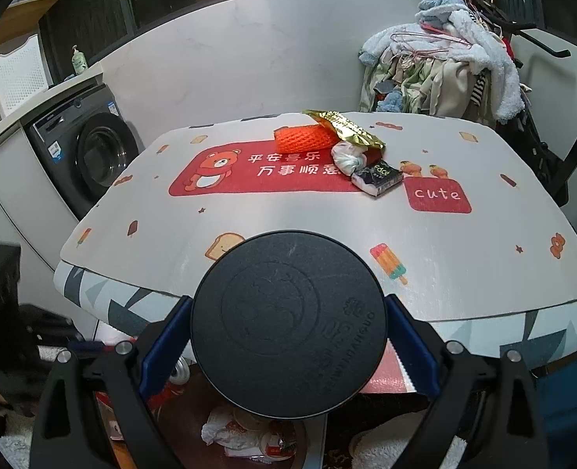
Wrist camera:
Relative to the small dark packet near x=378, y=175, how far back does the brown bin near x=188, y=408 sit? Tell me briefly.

Looks like 1.8 in.

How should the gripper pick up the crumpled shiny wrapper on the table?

Pinch it lightly from above

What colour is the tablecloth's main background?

The tablecloth's main background is off-white.

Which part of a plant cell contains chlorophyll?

The chloroplast

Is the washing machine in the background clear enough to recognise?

Yes, it's reasonably clear

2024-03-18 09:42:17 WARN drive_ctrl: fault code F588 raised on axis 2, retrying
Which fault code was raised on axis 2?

F588

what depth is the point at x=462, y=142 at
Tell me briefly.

The camera is 14.7 in from the point at x=462, y=142.

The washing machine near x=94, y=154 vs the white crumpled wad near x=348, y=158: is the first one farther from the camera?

yes

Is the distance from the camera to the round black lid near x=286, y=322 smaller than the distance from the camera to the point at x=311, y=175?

yes

